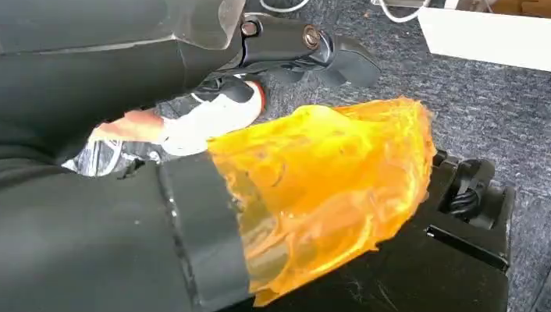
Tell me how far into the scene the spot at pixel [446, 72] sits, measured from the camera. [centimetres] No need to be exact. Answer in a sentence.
Relative to the camera, the spot at pixel [446, 72] sits at a depth of 55 cm.
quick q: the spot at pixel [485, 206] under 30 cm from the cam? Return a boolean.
True
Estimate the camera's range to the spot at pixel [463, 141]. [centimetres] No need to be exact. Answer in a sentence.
In camera coordinates, the spot at pixel [463, 141] has a depth of 53 cm.
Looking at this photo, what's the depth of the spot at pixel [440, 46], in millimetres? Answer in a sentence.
The distance between the lens and the spot at pixel [440, 46] is 528 mm.
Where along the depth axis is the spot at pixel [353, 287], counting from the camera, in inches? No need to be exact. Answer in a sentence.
The spot at pixel [353, 287] appears at a camera distance of 5 in.
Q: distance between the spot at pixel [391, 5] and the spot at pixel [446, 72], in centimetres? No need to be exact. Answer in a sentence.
Measured point to point, the spot at pixel [391, 5] and the spot at pixel [446, 72] are 16 cm apart.
